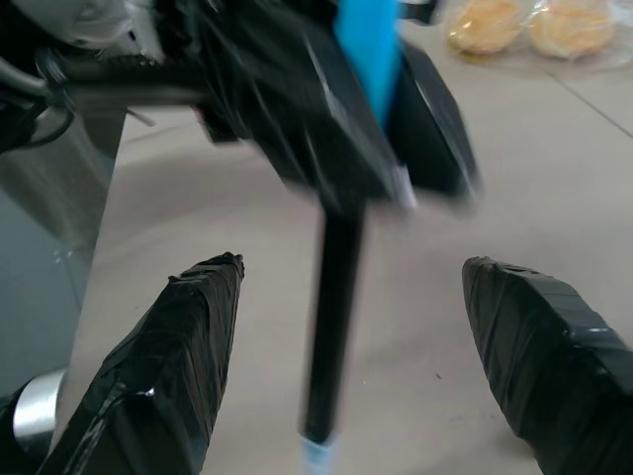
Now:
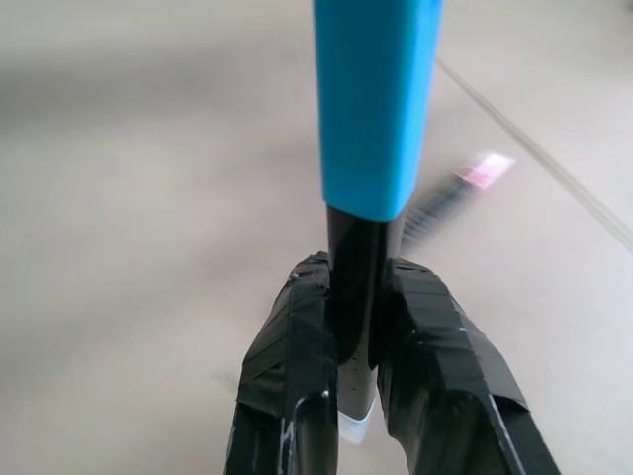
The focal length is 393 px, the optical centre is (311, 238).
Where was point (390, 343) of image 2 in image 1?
on the gripper
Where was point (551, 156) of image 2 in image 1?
out of view
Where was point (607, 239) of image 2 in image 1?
out of view
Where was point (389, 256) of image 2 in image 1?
on the gripper
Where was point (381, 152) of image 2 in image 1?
moved
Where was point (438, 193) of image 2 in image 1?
out of view
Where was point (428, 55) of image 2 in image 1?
moved
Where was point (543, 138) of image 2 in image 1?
out of view
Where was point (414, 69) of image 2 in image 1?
moved
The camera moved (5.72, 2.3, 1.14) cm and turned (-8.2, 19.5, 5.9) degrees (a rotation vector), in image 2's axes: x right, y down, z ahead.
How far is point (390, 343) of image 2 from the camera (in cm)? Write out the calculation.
In image 1: it moves with the camera, so can't triangulate
Estimated depth ≈ 7.3 cm
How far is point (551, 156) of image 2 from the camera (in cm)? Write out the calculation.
In image 1: out of view, so can't triangulate
Estimated depth ≈ 23.0 cm
